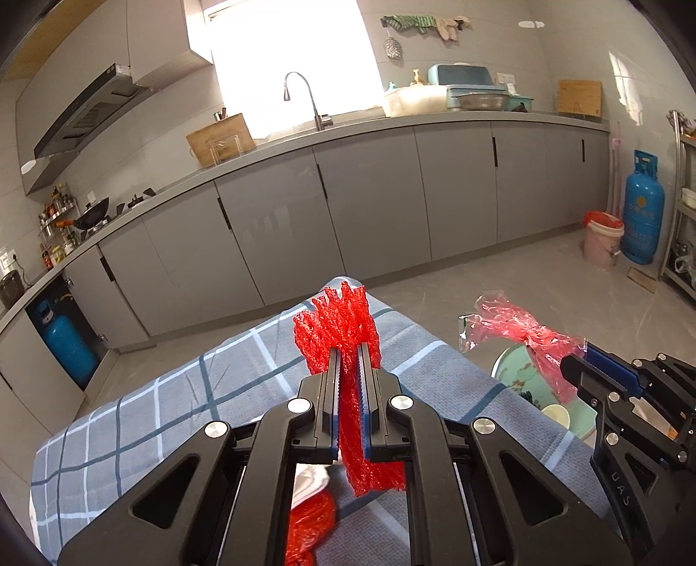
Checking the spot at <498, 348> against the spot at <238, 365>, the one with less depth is the spot at <238, 365>.
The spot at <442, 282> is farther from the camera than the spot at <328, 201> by 0.174 metres.
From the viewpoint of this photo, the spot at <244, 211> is 1.039 metres away.
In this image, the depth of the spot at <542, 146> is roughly 0.994 metres.
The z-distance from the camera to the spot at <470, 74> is 1.067 metres.
